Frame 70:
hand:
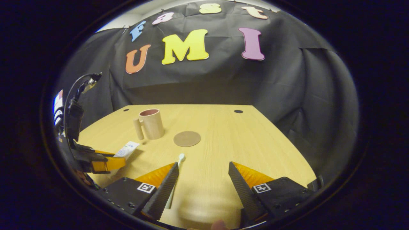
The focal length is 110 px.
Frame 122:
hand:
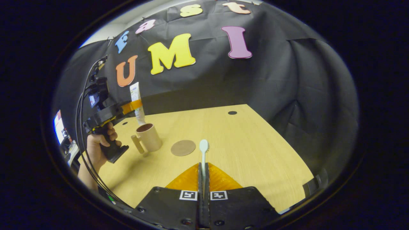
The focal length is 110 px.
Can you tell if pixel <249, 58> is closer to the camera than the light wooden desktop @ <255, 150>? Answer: Nope.
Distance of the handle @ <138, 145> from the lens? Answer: 30.3 centimetres.
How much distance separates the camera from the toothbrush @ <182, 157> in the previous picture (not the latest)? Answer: 25.7 centimetres.
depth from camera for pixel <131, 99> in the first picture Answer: 82.6 centimetres.
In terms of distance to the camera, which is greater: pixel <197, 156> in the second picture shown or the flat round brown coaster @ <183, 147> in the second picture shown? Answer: The flat round brown coaster @ <183, 147> in the second picture shown.
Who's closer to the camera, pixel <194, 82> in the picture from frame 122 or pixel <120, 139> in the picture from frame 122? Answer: Pixel <120, 139> in the picture from frame 122.
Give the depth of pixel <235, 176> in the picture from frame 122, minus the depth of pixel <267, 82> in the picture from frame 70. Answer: -34.8 centimetres.
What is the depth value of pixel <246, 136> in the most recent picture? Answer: 37.5 centimetres.
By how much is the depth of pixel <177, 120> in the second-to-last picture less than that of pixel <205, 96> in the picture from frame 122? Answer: 20.1 centimetres.
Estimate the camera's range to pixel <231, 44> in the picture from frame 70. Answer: 49.6 centimetres.
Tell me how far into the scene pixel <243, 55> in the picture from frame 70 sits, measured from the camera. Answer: 51.1 centimetres.
